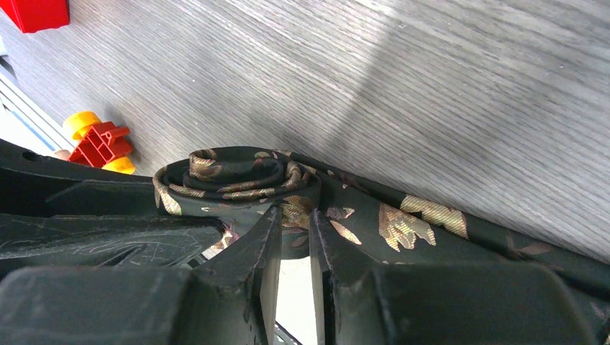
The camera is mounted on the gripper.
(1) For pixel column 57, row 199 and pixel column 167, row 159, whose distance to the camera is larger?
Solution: pixel column 167, row 159
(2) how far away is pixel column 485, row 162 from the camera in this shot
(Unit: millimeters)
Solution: 115
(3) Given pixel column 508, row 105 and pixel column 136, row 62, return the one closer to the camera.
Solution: pixel column 508, row 105
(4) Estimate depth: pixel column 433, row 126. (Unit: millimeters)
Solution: 120
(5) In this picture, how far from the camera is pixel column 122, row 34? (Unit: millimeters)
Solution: 208
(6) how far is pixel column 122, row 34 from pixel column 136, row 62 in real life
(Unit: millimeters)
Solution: 19
